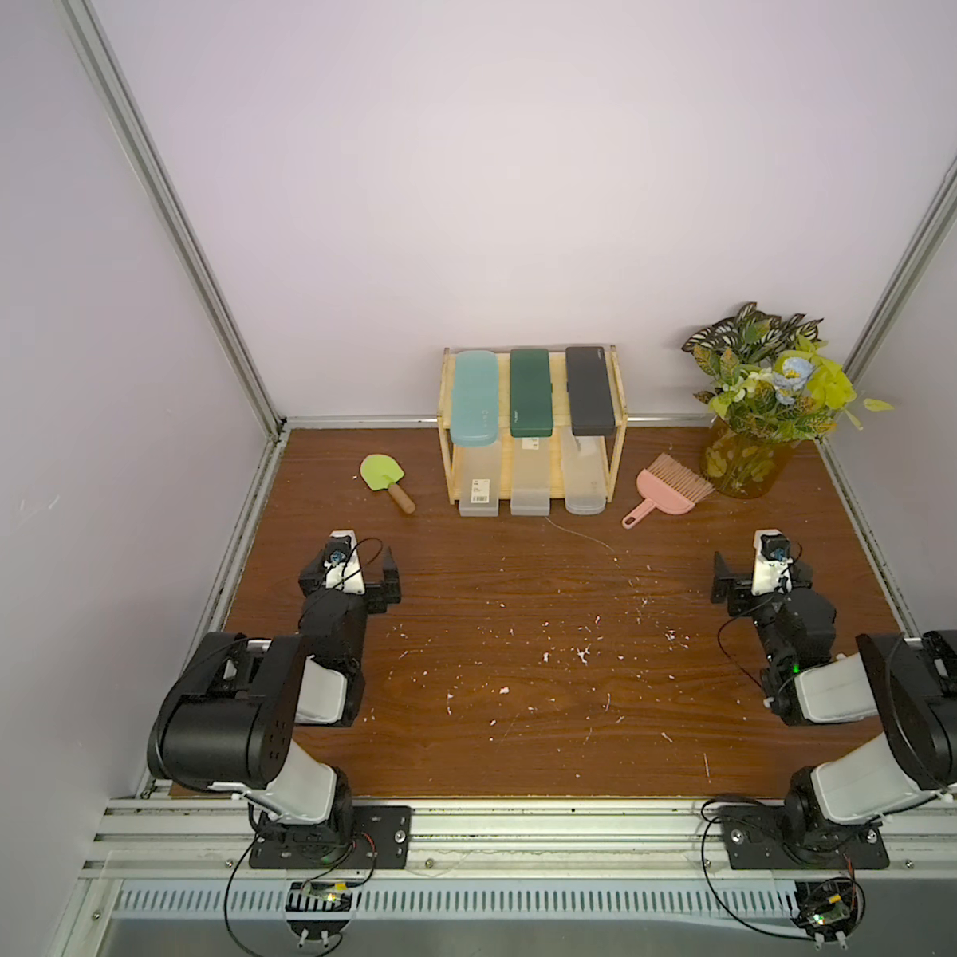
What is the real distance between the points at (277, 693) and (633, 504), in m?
0.75
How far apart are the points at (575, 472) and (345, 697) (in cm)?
58.3
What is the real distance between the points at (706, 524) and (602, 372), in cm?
34.6
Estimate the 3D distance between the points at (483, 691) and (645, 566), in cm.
35.2
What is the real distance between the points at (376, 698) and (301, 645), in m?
0.39
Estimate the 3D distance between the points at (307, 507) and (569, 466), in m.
0.51
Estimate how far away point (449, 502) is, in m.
1.09
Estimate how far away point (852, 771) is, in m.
0.59
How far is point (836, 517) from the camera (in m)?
1.09
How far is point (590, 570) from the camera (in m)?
1.01
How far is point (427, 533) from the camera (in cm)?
107.4
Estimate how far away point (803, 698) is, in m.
0.68
